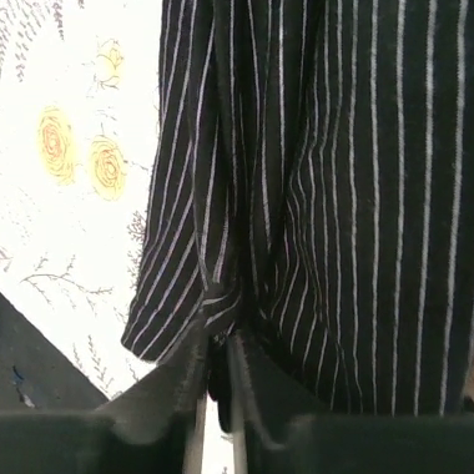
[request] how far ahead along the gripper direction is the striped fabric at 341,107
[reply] 0.8 inches.
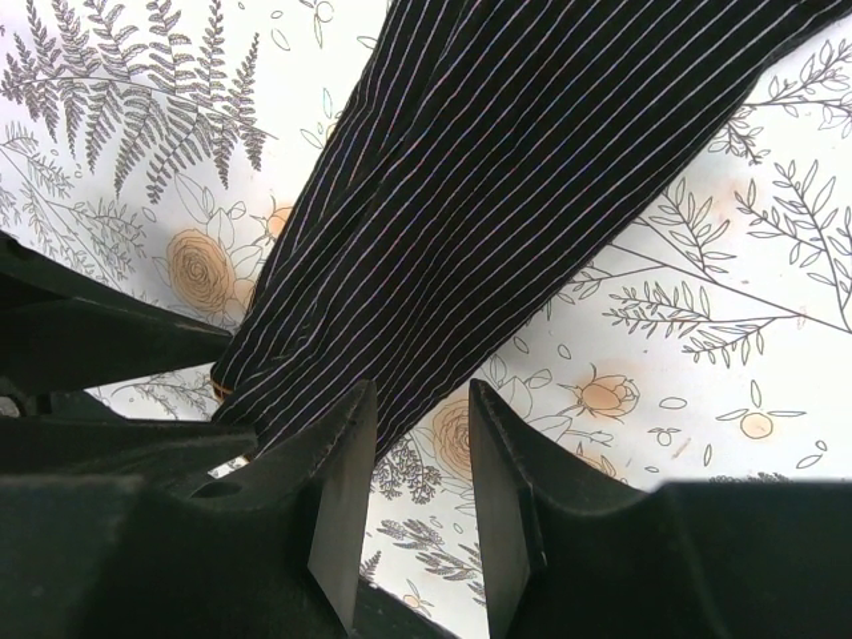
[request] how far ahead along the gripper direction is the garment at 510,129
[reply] 2.4 inches.
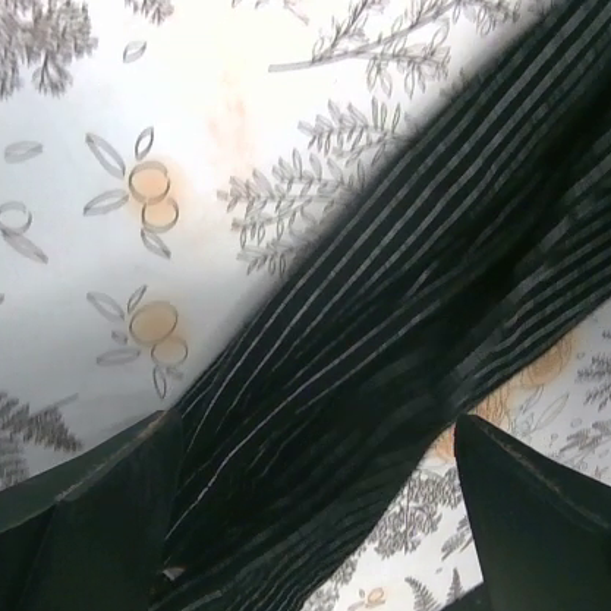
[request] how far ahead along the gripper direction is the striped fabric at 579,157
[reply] 3.1 inches.
